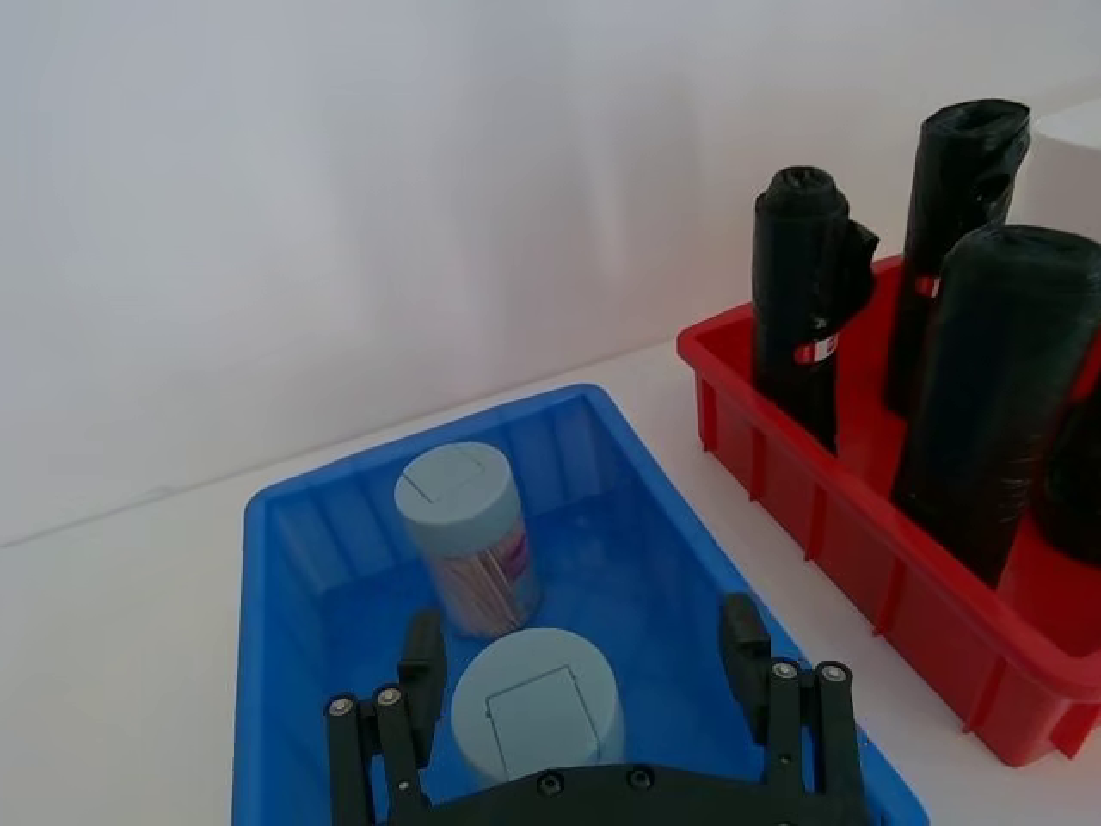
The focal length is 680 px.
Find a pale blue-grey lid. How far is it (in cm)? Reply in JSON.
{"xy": [456, 498], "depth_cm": 26.2}
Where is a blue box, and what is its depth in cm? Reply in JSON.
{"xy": [637, 577], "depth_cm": 31.6}
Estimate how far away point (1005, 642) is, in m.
0.203
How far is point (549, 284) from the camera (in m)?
0.437
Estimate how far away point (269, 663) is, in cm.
23.4
